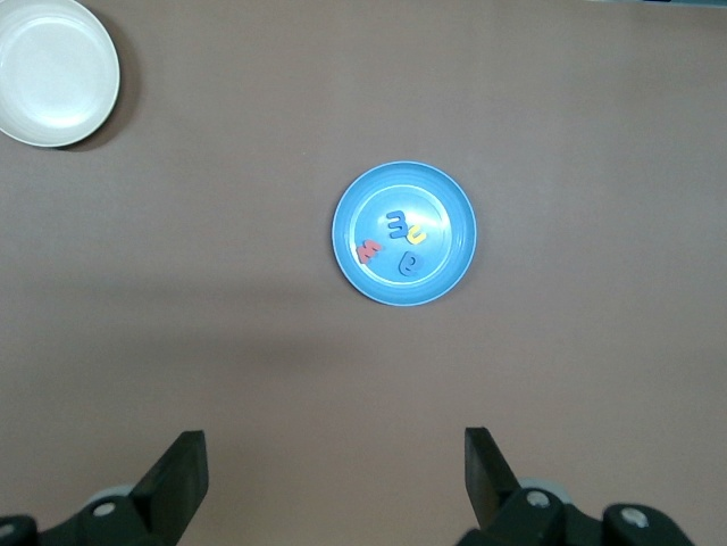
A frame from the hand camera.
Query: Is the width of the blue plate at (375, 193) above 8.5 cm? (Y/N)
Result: Y
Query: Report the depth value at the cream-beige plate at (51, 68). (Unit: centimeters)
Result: 59.9 cm
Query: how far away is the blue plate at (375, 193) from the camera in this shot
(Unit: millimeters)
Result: 614 mm
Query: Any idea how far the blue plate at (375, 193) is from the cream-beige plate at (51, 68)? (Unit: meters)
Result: 0.477 m
